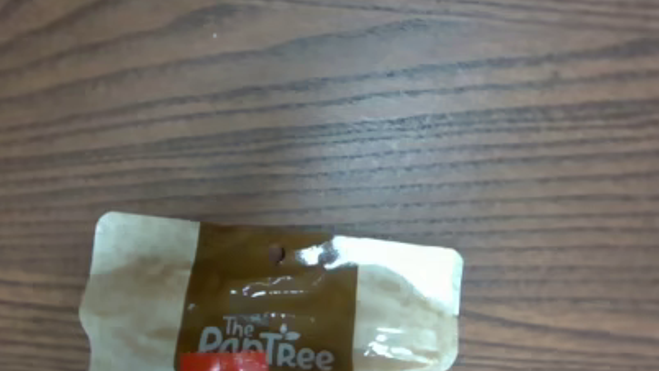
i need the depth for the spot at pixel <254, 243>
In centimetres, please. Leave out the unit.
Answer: 22.6
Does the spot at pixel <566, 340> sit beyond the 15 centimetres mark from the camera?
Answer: yes
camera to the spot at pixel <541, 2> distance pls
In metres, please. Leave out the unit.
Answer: 0.237
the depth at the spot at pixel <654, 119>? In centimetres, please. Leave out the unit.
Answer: 24.0
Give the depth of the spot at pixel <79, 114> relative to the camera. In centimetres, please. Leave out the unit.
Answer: 22.4
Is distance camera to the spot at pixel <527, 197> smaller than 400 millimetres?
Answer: yes
